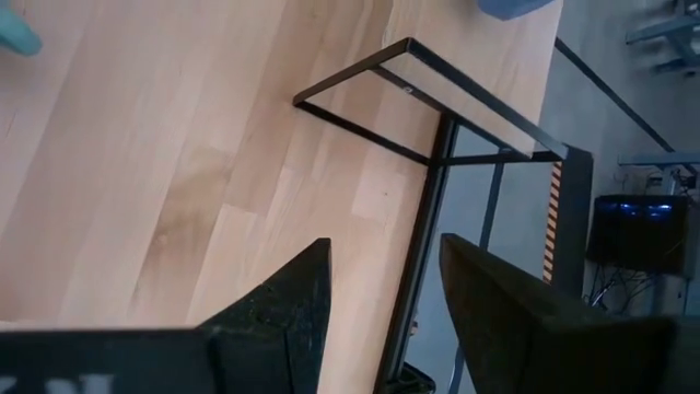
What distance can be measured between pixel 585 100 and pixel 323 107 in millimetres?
2582

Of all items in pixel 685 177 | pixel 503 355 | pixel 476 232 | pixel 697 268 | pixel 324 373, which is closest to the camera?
pixel 503 355

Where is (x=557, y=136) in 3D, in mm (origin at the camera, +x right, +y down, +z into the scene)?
(1288, -361, 2173)

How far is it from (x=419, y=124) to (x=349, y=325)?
26.7 cm

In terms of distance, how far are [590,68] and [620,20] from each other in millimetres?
584

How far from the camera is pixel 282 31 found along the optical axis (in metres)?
0.364

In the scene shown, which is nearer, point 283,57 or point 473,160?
point 283,57

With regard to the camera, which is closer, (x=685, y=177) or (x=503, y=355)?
(x=503, y=355)

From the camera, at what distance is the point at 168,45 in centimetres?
31.0

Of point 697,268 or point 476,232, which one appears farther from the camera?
point 697,268

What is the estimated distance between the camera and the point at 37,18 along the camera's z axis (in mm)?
264

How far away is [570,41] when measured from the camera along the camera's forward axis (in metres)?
2.219

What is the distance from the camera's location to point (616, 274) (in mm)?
2426

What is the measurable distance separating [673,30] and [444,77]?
333.1 cm

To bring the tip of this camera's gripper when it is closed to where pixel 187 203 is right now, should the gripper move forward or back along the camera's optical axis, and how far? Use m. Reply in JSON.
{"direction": "forward", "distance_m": 0.213}

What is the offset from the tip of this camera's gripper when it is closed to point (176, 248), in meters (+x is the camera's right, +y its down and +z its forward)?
(-0.165, 0.030, 0.210)

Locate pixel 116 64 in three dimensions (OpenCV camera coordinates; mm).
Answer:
(-191, -108, 290)

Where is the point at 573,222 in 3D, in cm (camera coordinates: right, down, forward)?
(146.2, 18.0, 228.5)

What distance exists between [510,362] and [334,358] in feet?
1.241

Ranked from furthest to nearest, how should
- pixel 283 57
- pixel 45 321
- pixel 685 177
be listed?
pixel 685 177 → pixel 283 57 → pixel 45 321

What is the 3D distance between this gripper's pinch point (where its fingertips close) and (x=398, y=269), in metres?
0.358

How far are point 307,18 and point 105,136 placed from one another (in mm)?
228

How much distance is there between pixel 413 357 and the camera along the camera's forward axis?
63.81 inches

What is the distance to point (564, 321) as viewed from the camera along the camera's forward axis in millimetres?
57

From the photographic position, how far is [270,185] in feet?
1.190

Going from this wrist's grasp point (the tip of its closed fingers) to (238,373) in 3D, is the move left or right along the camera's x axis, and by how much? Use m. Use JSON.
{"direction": "left", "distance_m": 0.023}

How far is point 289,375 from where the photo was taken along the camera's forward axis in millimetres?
61
